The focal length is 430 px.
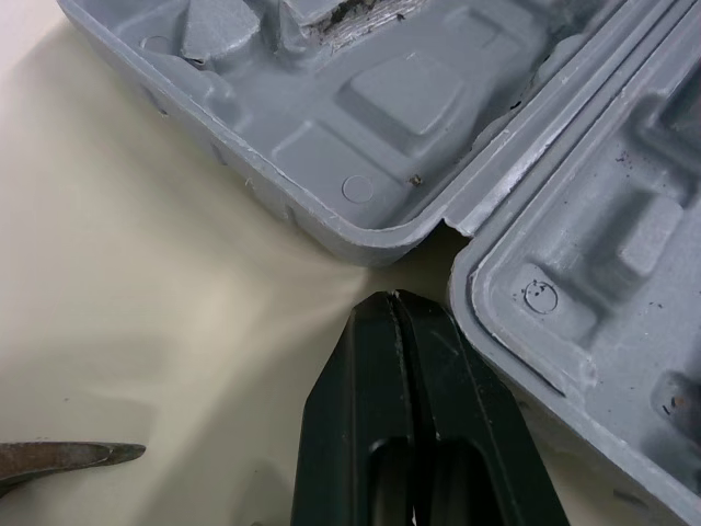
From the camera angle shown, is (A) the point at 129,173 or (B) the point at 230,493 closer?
(B) the point at 230,493

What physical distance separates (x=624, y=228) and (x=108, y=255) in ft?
0.416

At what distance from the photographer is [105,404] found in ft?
0.299

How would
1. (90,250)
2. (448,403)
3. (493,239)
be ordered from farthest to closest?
(90,250) > (493,239) > (448,403)

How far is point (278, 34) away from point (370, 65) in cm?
2.9

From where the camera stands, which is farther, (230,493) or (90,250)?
(90,250)

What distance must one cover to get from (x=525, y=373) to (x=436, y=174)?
0.186 ft

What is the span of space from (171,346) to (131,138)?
0.199ft

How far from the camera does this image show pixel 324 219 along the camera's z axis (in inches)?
3.28

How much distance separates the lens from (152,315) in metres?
0.100

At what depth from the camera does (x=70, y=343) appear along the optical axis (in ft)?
0.314

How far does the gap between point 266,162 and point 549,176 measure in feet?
0.196

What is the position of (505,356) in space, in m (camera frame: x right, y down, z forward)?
(0.026, 0.017, 0.075)

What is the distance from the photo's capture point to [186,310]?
3.97 inches

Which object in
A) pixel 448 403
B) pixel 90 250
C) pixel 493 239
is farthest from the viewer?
pixel 90 250

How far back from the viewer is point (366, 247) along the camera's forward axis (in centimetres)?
8.1

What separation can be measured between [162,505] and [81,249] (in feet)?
0.206

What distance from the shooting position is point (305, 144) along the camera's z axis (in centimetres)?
11.8

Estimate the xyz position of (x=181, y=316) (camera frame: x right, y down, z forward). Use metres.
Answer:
(-0.040, 0.013, 0.100)

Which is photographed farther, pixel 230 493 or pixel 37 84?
pixel 37 84

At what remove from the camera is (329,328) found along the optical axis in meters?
0.100

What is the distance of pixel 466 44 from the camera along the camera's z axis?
0.133m

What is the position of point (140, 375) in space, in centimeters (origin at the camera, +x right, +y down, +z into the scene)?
(-4.7, 2.5, 9.4)
